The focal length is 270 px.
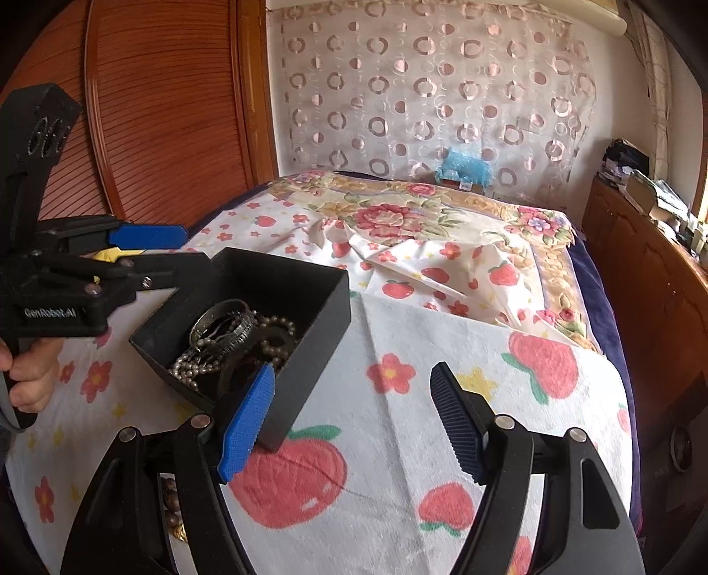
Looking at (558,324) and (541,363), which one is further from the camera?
(558,324)

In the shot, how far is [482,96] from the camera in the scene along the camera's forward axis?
4.122ft

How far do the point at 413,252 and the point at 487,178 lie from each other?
1.23 m

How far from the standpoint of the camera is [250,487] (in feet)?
0.44

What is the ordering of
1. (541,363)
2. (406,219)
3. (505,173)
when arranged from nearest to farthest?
(541,363)
(406,219)
(505,173)

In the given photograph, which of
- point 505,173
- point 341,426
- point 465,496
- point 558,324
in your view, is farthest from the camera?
point 505,173

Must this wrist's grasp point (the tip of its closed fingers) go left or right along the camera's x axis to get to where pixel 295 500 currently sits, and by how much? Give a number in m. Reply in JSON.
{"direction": "left", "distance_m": 0.035}

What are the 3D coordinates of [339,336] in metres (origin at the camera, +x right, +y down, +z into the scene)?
(-0.010, 0.030, 0.211)

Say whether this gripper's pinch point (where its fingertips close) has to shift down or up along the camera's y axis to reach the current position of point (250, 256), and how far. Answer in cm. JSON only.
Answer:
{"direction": "up", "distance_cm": 7.3}

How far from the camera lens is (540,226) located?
3.019 feet

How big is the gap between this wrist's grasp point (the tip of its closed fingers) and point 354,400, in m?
0.06

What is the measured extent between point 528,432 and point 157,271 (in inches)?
6.35

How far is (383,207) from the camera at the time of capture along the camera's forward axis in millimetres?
1070

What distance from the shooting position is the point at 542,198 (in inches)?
58.20

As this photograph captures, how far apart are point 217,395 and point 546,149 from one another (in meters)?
2.04

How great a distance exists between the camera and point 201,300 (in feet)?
0.71

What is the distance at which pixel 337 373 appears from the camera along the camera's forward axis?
19.8cm

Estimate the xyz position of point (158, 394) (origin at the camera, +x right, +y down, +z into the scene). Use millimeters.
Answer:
(-165, 82, 179)

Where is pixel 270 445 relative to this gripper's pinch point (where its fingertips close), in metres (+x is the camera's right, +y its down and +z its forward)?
(-0.050, 0.052, 0.012)

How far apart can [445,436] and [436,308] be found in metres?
0.48

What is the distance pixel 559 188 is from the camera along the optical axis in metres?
1.37

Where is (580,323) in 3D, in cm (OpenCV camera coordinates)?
(62.4, 6.9, 55.1)

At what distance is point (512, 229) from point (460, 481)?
3.476 ft

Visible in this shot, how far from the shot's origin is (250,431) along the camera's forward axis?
0.08 meters

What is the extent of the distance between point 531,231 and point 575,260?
0.755ft

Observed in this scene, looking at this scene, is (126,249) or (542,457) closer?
(542,457)
